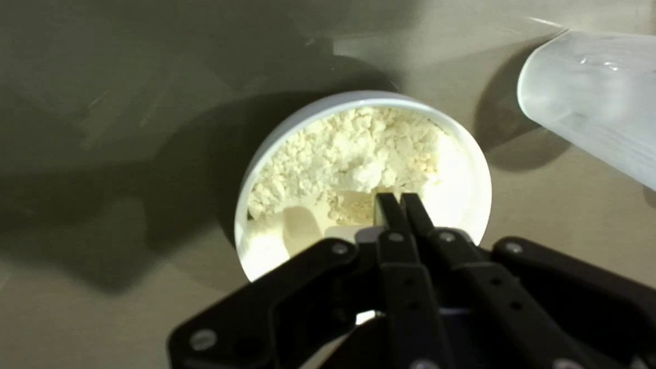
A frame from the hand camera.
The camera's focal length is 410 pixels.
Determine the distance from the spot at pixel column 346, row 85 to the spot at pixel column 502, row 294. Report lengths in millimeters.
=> 211 millimeters
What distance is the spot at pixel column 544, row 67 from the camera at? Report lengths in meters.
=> Somewhere near 0.280 meters.
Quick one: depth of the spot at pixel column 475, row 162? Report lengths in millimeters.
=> Maybe 247 millimeters.
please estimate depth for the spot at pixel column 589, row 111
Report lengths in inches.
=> Depth: 9.4 inches.
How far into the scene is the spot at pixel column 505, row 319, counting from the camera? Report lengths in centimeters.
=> Around 8.4 centimeters.
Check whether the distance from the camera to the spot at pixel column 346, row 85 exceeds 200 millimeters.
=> Yep.
